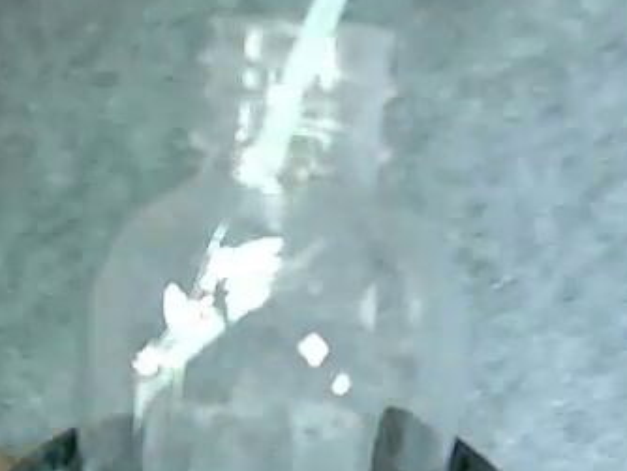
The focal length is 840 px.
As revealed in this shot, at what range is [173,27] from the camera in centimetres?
20.9

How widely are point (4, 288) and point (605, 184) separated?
0.490 feet

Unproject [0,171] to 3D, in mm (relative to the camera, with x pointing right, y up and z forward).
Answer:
(-83, 17, 221)

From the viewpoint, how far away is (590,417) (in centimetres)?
18.2

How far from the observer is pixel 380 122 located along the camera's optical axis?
19.4 cm

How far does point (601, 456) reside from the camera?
0.181 metres

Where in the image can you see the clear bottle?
[261,299]

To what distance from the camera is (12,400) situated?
8.58 inches

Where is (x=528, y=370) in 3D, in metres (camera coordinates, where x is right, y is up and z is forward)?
(0.046, -0.029, 0.185)

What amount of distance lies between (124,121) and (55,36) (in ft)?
0.099

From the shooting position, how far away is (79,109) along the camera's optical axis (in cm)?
21.5

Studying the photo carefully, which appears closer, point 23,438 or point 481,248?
point 481,248

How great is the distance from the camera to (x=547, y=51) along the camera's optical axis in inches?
7.35

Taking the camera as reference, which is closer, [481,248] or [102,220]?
[481,248]

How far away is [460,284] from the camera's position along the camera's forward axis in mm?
189

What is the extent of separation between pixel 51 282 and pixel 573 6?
0.140 metres

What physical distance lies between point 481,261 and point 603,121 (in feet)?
0.125
